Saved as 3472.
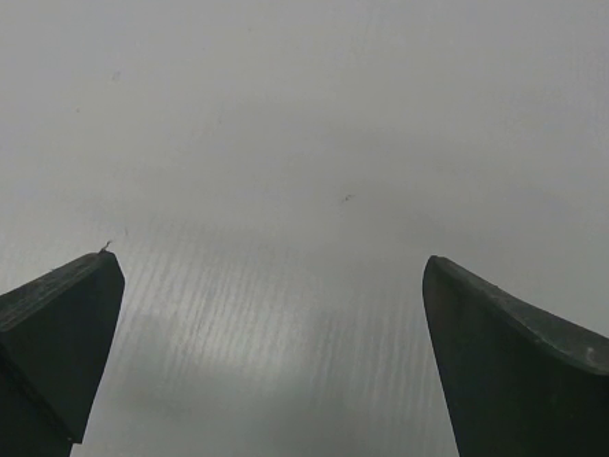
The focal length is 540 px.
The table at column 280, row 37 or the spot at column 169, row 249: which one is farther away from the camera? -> The table at column 280, row 37
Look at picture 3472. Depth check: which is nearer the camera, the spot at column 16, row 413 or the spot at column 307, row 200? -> The spot at column 16, row 413
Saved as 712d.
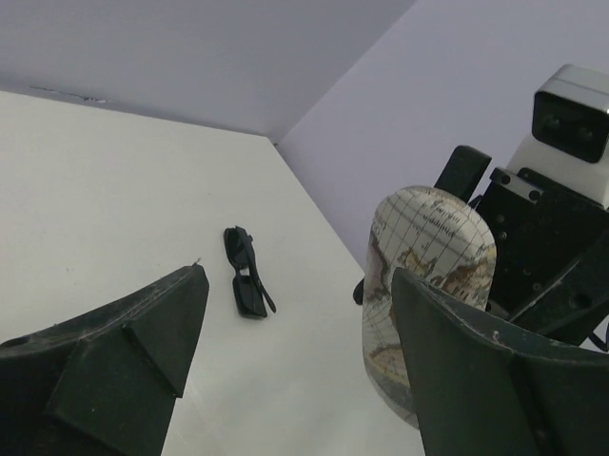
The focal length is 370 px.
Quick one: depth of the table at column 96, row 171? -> 0.446 m
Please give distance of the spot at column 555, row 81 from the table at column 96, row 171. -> 0.461 m
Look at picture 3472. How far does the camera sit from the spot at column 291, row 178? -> 0.248 m
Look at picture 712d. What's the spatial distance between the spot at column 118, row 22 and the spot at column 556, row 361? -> 0.558 m
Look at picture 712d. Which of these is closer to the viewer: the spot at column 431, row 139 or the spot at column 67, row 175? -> The spot at column 67, row 175
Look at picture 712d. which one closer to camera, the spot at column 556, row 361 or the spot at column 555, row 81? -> The spot at column 556, row 361
